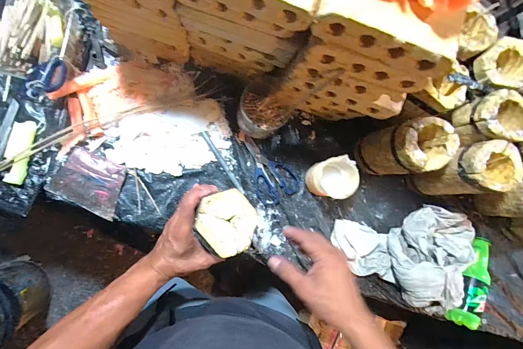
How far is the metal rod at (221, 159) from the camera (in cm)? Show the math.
Opposite edges: (202, 131), (243, 194)
Real span ≈ 15.5 cm
Apparent span = √((243 − 202)² + (194 − 131)²) = 75 px
Focal length ≈ 270 px
Distance from the camera = focal length × real span ÷ apparent span = 270 × 15.5 ÷ 75 = 55.8 cm
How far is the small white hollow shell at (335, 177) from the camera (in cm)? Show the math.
Opposite edges: (304, 177), (360, 177)
Real span ≈ 11.0 cm
Apparent span = 360 − 304 = 56 px
Distance from the camera = focal length × real span ÷ apparent span = 270 × 11.0 ÷ 56 = 53.0 cm
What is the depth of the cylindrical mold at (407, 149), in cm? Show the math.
Opposite edges: (354, 153), (459, 139)
Real span ≈ 20.1 cm
Apparent span = √((459 − 354)² + (153 − 139)²) = 106 px
Distance from the camera = focal length × real span ÷ apparent span = 270 × 20.1 ÷ 106 = 51.2 cm
